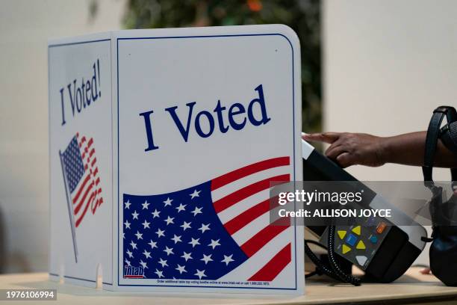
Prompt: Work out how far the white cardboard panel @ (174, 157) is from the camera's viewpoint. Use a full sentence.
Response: The distance from the camera to the white cardboard panel @ (174, 157) is 2.0 m.

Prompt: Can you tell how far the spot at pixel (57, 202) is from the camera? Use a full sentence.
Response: From the look of it, the spot at pixel (57, 202) is 2.2 m from the camera.

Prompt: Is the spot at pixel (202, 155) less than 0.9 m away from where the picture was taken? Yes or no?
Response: no

